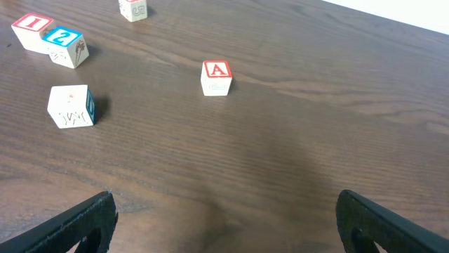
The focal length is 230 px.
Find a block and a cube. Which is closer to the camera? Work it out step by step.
Block: at (71, 108), depth ≈ 20.3 cm
Cube: at (64, 41), depth ≈ 24.6 cm
Depths: 20.3 < 24.6
Answer: block
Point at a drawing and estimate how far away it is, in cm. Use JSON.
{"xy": [80, 45], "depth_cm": 26.0}
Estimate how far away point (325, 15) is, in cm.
47.0
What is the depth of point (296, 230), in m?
0.203
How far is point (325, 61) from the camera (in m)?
0.370
